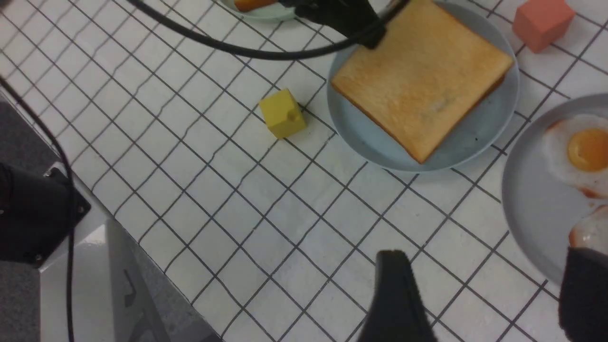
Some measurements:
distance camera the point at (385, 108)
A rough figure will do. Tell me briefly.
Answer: Roughly 40 cm.
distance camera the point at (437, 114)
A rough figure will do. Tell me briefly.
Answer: Roughly 39 cm.
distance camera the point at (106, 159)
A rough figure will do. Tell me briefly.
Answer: Roughly 53 cm.
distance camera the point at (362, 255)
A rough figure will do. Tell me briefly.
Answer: Roughly 42 cm.
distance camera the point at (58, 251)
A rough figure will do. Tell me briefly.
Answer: Roughly 51 cm.
